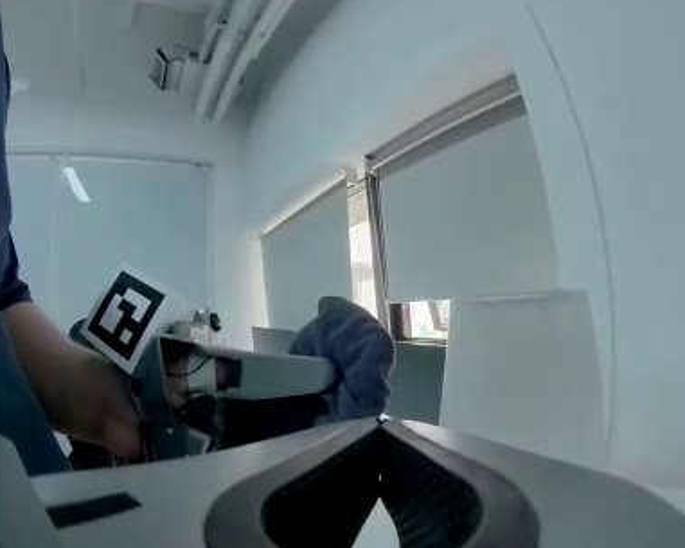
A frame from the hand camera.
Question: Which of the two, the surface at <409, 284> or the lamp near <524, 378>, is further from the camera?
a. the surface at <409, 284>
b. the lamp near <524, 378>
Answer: a.

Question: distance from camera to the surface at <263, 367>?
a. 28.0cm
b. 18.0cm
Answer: b.

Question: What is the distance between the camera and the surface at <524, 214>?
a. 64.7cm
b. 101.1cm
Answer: a.

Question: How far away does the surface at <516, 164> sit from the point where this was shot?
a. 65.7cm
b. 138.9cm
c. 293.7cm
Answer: a.

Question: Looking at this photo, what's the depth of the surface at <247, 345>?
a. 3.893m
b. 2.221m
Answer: b.

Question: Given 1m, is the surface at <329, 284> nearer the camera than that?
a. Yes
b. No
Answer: b.

